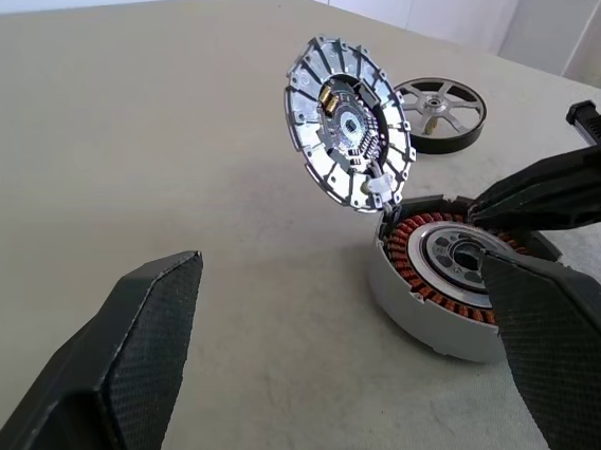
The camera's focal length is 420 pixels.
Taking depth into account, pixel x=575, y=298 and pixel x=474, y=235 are 13.3 centimetres apart.
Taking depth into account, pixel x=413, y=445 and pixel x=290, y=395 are 4.7 centimetres apart.
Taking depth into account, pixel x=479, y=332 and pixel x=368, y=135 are 10.2 centimetres apart.
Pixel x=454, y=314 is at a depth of 16.5 centimetres.
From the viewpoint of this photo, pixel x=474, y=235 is 19.7 centimetres away.
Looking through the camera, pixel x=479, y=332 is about 16.2 centimetres away.
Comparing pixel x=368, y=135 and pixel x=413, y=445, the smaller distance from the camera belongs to pixel x=413, y=445.
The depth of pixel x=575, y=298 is 7.0 centimetres.
